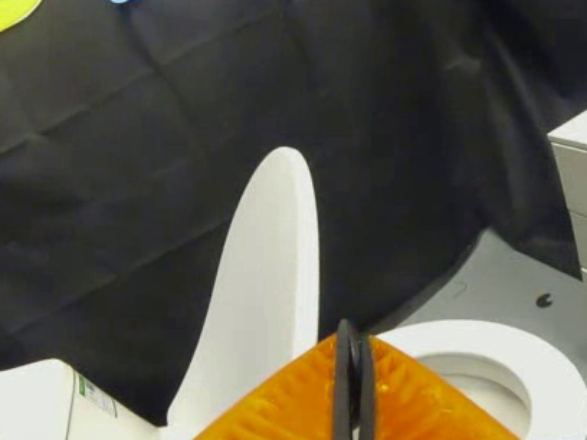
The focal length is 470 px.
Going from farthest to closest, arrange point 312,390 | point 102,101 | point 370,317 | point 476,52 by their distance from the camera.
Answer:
point 370,317 → point 476,52 → point 102,101 → point 312,390

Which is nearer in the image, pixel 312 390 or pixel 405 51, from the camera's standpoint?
pixel 312 390

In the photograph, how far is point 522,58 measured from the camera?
1.043 m

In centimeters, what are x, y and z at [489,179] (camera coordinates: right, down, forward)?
(56.7, -12.5, 128.0)

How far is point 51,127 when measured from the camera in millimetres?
904

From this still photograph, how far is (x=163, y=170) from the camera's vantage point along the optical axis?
99.5cm

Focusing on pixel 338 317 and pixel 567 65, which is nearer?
pixel 567 65

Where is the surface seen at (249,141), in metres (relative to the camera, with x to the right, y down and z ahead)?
(-0.100, -0.197, 1.035)

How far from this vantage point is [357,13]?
1032 millimetres

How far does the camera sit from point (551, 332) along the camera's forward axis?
3.201 feet

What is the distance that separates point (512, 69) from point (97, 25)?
3.320 ft

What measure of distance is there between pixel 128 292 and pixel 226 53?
2.149ft

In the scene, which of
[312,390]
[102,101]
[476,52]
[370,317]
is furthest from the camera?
[370,317]

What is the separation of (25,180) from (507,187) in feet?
4.138

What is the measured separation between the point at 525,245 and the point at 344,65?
2.670ft

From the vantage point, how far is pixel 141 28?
0.903 metres

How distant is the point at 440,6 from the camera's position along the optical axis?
41.27 inches

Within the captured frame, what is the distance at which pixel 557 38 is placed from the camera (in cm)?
89.7

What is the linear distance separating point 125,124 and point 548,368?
2.984 ft

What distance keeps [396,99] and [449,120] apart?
0.190 metres

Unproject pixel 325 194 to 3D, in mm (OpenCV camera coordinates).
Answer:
(77, -68, 1129)

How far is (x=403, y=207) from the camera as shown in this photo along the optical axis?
1.224 m

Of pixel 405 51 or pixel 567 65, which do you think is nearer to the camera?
pixel 567 65
